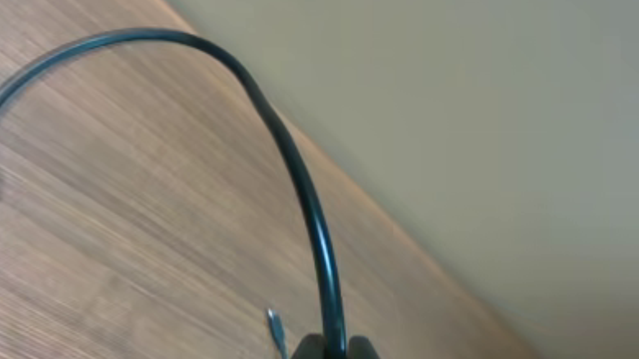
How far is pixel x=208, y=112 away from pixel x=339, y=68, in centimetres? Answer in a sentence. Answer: The distance from pixel x=208, y=112 to pixel x=339, y=68 is 15.1 centimetres.
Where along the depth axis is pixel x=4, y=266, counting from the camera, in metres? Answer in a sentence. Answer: The camera is separated from pixel x=4, y=266 by 0.383 metres.
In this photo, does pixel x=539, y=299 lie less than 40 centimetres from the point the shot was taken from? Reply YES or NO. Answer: NO.
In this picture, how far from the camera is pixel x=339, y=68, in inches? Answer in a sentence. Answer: From the viewpoint of this photo, pixel x=339, y=68 is 23.2 inches away.
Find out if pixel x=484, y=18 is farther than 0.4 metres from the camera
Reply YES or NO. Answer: YES.
